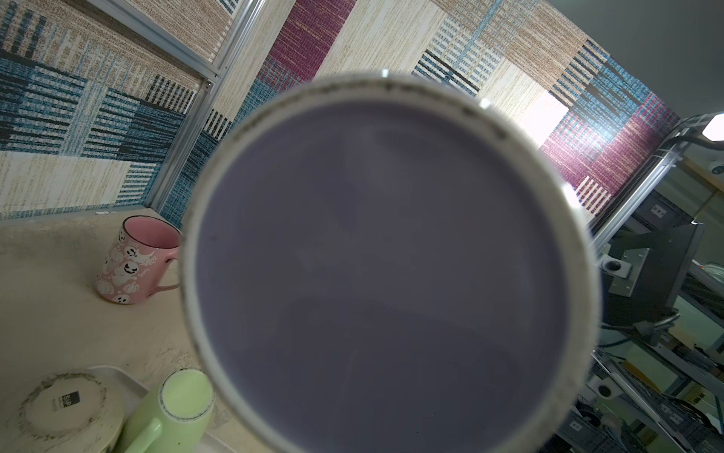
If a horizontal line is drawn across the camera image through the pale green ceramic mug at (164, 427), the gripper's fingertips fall above it.
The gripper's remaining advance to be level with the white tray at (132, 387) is 0.131 metres.
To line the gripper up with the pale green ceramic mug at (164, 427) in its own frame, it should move 0.175 metres to the left and 0.185 metres down.
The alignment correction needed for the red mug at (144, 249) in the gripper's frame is 0.308 metres to the left and 0.121 metres down.
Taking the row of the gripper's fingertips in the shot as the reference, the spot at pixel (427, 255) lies above it.
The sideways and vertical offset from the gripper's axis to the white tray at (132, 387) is 0.272 metres to the left and 0.231 metres down.
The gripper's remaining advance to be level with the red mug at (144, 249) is 0.259 metres.
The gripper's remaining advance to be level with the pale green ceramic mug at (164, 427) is 0.069 metres.
